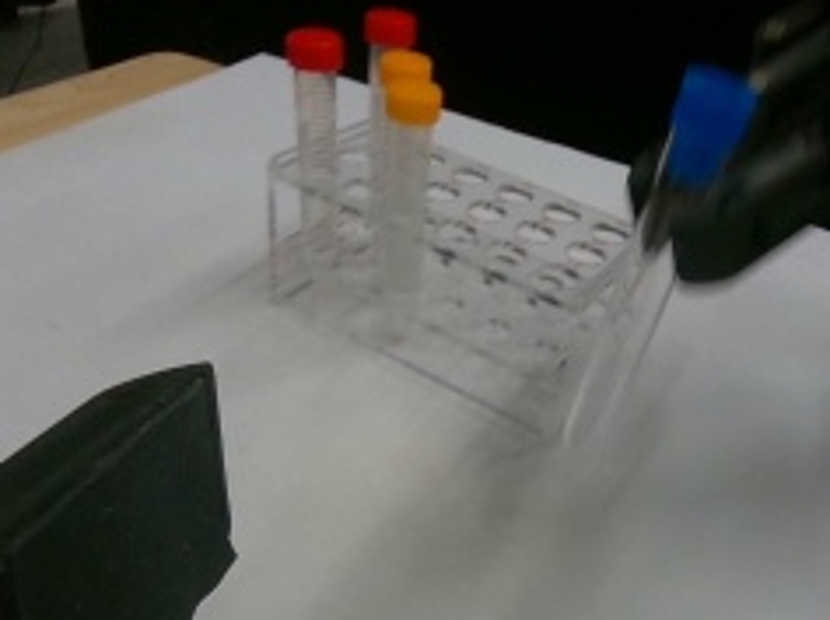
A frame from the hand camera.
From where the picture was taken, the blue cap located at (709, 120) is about 6.4 inches away.
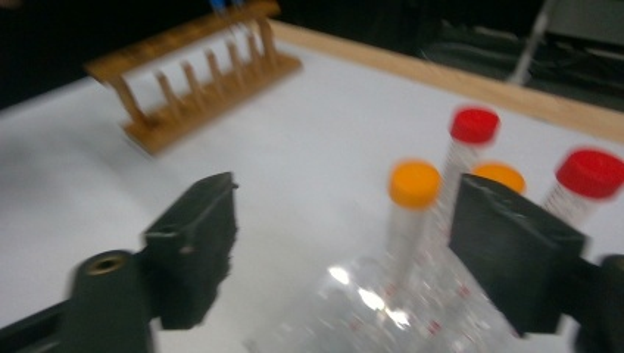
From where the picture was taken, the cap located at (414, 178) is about 5.2 inches away.
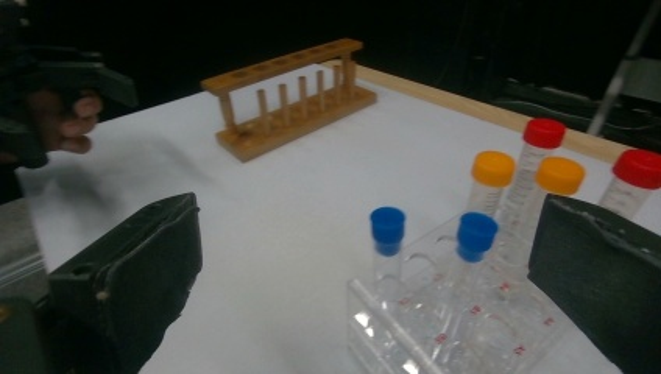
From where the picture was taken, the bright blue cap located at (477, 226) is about 5.8 inches away.
